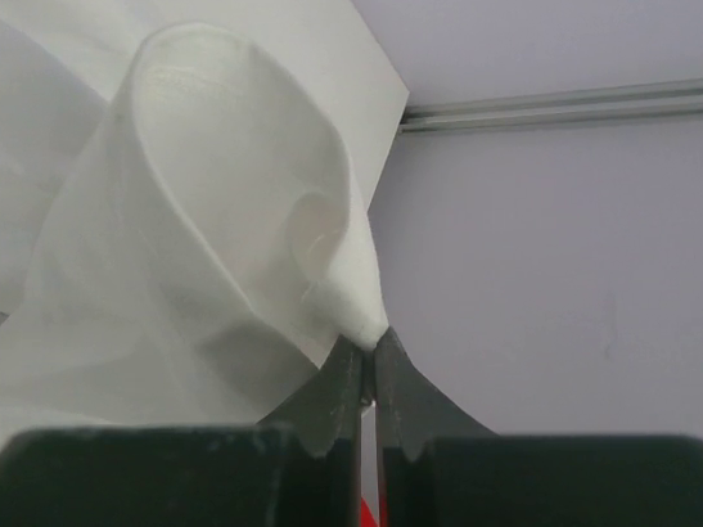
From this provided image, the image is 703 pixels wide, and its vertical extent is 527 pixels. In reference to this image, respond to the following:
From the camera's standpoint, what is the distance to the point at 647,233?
19.28 inches

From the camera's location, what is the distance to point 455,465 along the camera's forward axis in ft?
0.104

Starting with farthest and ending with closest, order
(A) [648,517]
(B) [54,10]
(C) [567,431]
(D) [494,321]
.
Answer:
(D) [494,321], (C) [567,431], (B) [54,10], (A) [648,517]

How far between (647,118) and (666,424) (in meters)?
0.328

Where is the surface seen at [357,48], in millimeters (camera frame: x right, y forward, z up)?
(8, 581, 247)

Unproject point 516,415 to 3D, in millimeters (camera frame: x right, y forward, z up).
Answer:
(162, 481, -150)

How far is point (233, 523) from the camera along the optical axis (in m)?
0.030

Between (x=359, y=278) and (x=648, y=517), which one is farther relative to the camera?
(x=359, y=278)

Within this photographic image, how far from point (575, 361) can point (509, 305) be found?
0.090 m

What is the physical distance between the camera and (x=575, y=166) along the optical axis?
0.560m

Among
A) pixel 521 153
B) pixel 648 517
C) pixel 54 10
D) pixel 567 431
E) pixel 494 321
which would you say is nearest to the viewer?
pixel 648 517

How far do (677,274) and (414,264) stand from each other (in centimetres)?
28.1

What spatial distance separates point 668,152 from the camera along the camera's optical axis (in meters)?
0.513

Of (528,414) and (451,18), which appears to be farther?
(451,18)

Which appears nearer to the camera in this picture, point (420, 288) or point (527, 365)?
point (527, 365)

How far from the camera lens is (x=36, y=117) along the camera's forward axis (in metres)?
0.331

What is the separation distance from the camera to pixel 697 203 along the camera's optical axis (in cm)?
47.7

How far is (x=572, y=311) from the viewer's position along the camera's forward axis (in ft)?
1.624

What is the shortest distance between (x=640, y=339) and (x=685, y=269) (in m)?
0.081

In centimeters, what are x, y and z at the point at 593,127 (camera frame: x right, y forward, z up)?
(27.9, 56.9, 15.7)

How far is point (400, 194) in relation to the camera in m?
0.677

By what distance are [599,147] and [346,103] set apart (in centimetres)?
29.1

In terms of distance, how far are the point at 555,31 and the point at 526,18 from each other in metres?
0.034
